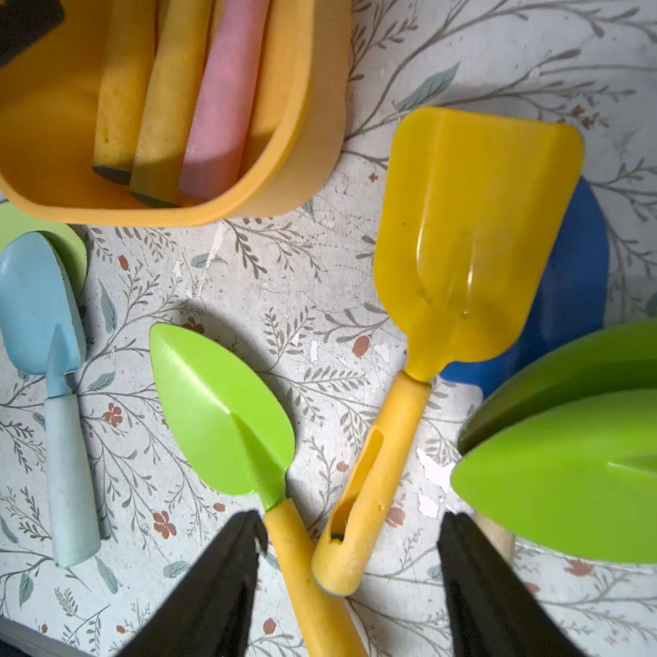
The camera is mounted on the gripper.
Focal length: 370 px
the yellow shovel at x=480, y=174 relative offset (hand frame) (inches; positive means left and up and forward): -1.9, +2.8, +3.4
